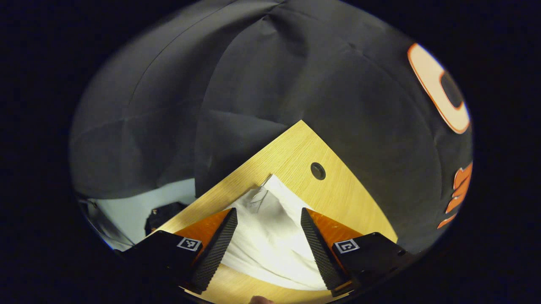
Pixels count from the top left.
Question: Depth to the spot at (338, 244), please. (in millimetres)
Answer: 62

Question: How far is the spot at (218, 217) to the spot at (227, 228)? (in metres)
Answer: 0.019

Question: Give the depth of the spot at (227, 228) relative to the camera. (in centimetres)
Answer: 10.3

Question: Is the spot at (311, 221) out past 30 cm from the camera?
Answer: no

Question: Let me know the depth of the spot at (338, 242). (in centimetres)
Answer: 6.5

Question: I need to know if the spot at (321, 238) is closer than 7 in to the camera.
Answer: yes

